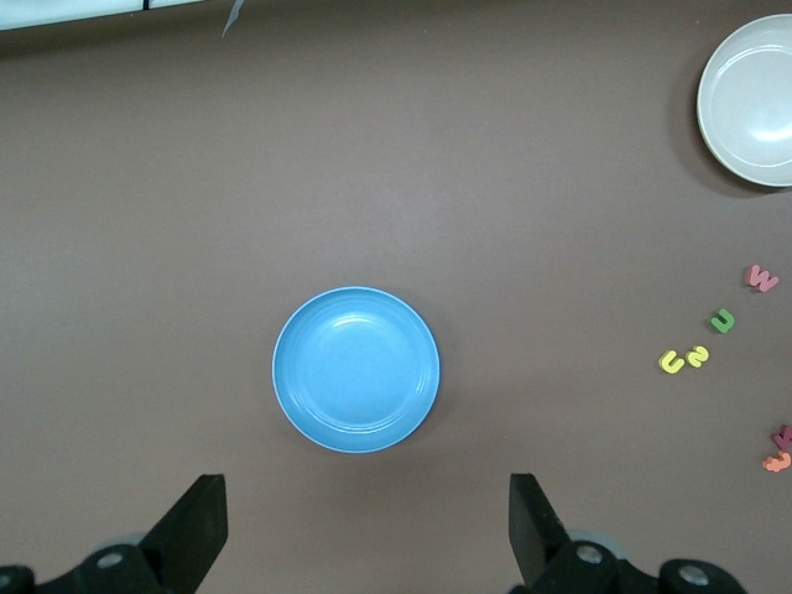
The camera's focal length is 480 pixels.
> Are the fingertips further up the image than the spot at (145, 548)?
Yes.
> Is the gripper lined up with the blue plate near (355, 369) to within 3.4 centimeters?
no
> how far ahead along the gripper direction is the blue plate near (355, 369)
The blue plate near (355, 369) is 41.5 centimeters ahead.
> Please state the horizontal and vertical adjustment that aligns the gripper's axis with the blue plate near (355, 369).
The gripper should go 4.4 centimeters to the left and 5.5 centimeters down.
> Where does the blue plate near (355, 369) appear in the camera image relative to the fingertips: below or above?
The blue plate near (355, 369) appears above the fingertips in the camera image.
